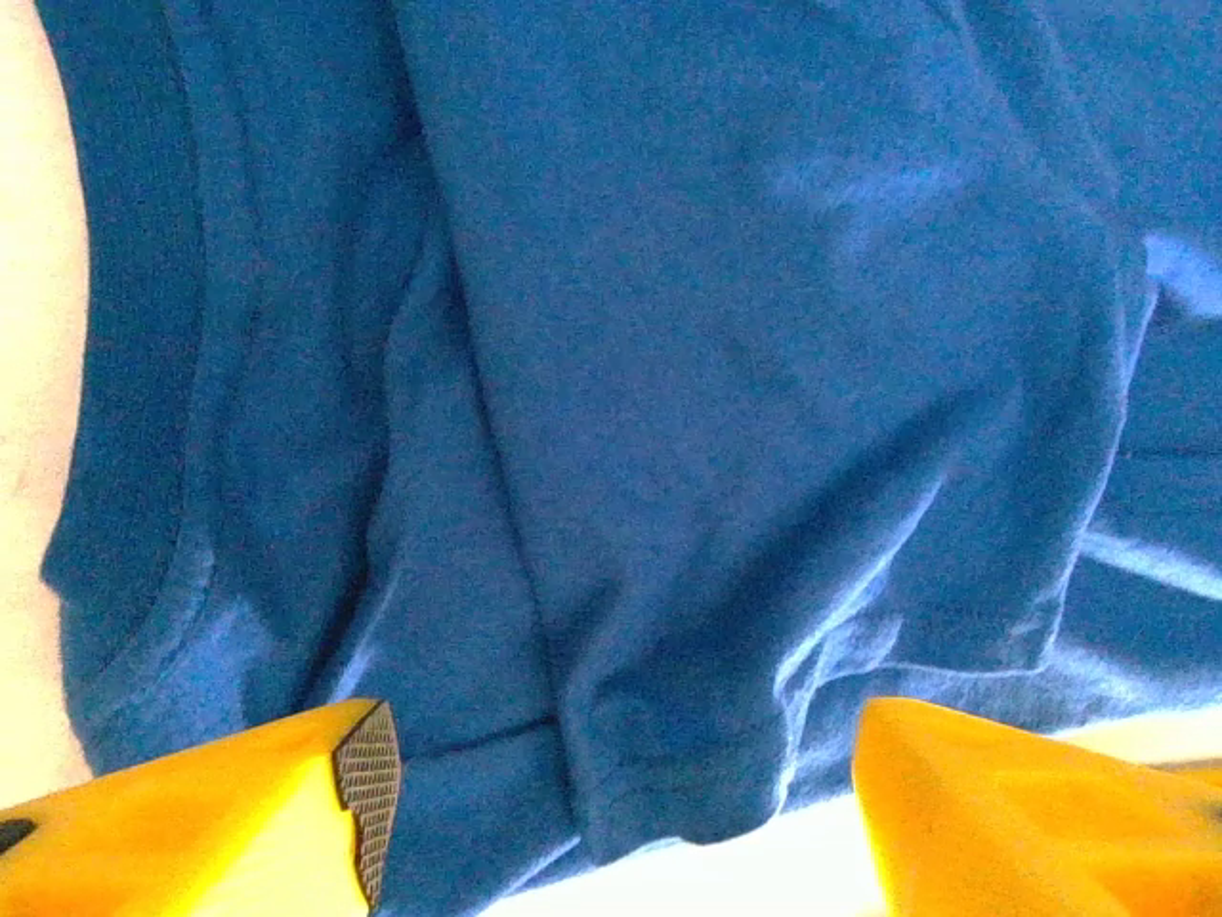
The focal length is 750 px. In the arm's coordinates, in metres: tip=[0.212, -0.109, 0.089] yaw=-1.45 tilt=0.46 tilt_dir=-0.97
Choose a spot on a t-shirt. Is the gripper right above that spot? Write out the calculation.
T-shirt: at (621, 386)
Where the gripper would land: (488, 556)
Error right in the picture: about 0.028 m
Error up in the picture: about 0.034 m
Picture right, in the arm's axes = (cos(yaw), sin(yaw)) = (cos(-1.45), sin(-1.45)) = (0.121, -0.993)
Picture up, in the arm's axes = (-sin(yaw), cos(yaw)) = (0.993, 0.121)
Move = error right * picture right + error up * picture up = 0.028 * (0.121, -0.993) + 0.034 * (0.993, 0.121) = (0.037, -0.024) m
Target = tip + move = (0.212, -0.109) + (0.037, -0.024) = (0.249, -0.133) m
Distance to move = sqrt(0.037^2 + (-0.024)^2) = 0.044 m
Lined up (within 0.02 m)? 0.044 >= 0.02, so no
